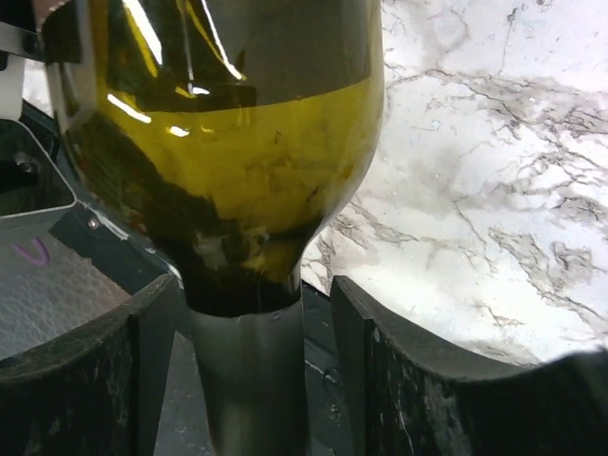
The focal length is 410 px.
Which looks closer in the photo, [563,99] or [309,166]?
[309,166]

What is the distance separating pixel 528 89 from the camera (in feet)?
0.960

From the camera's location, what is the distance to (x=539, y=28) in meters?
0.285

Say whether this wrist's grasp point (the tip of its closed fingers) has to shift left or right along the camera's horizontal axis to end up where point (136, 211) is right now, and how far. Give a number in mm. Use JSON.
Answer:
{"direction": "left", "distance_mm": 20}

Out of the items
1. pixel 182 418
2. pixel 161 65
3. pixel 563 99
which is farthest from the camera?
pixel 182 418

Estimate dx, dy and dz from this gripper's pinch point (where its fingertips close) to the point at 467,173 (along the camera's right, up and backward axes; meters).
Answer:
(0.137, 0.060, -0.165)

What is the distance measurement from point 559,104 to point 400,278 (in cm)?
16.4

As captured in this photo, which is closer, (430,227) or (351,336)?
(351,336)

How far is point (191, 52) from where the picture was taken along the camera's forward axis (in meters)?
0.076

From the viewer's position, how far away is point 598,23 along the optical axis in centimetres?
27.5

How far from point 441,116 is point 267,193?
263 mm

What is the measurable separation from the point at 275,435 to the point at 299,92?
0.087m

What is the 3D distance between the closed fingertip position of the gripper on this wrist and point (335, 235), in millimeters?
211

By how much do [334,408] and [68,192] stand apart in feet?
1.005

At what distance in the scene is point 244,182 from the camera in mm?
84

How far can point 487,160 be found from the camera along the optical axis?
1.008 ft

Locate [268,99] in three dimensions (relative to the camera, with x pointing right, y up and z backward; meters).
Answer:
(-0.007, 0.025, -0.080)

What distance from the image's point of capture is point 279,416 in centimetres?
10.9

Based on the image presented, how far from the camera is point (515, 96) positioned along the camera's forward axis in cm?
29.6

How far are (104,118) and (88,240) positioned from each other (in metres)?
0.423

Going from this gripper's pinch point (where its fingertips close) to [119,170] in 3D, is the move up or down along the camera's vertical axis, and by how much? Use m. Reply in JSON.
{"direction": "up", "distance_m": 0.032}

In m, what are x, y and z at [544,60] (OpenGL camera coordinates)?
(0.160, 0.112, -0.287)

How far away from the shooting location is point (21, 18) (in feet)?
0.443

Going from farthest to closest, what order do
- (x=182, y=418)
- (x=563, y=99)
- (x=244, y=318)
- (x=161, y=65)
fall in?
(x=182, y=418), (x=563, y=99), (x=244, y=318), (x=161, y=65)

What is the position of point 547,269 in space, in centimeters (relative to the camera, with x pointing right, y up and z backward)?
(17.2, -2.9, -30.5)

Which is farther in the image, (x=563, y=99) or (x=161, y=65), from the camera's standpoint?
(x=563, y=99)
